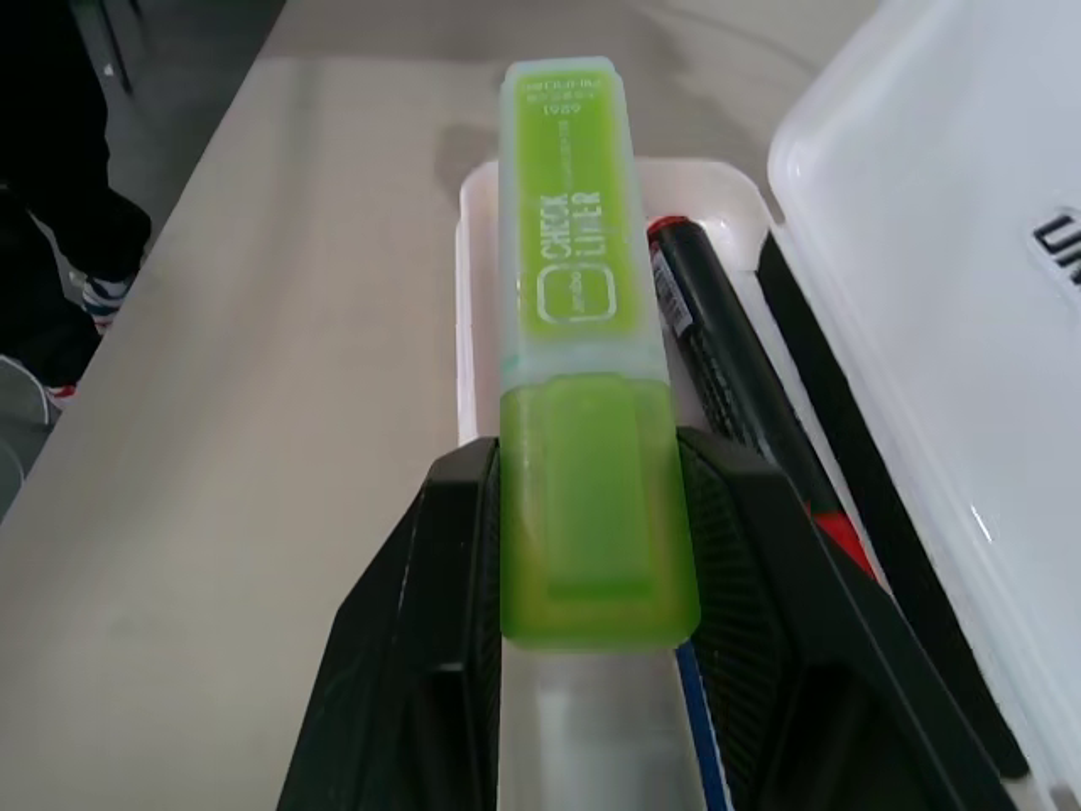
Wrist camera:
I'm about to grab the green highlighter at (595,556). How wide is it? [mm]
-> 24 millimetres.
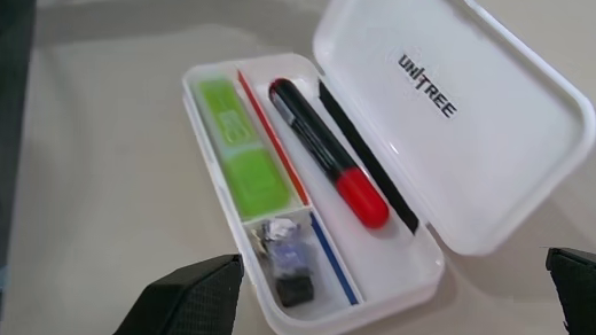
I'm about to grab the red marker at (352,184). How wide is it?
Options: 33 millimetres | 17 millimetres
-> 17 millimetres
